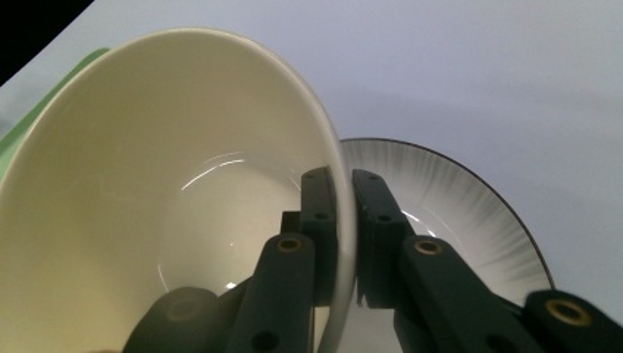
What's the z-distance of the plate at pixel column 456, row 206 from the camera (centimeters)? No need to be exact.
17 cm
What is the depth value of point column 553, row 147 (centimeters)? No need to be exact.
19 cm
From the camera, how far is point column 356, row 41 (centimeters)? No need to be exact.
29 cm
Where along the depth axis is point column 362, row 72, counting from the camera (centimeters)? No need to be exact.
27 cm
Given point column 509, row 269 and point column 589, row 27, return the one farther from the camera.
Point column 589, row 27
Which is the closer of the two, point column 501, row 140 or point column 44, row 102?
Point column 501, row 140
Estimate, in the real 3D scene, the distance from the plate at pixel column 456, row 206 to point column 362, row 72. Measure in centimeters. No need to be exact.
15 cm
